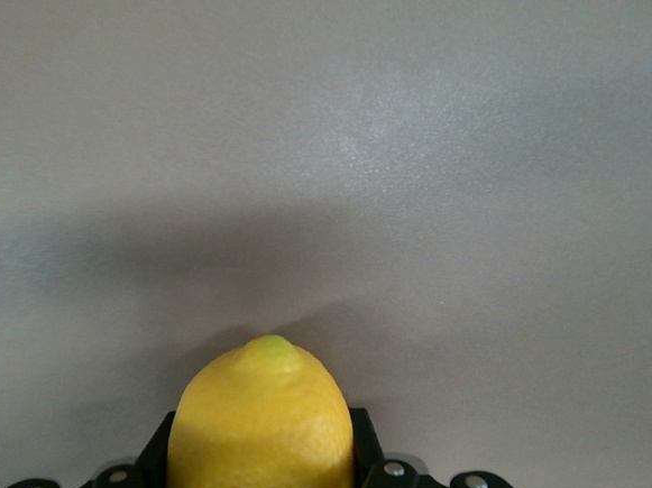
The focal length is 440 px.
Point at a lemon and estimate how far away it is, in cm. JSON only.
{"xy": [262, 440], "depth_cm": 11.5}
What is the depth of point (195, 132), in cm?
15.2
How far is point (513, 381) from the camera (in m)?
0.167
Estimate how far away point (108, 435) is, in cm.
16.8
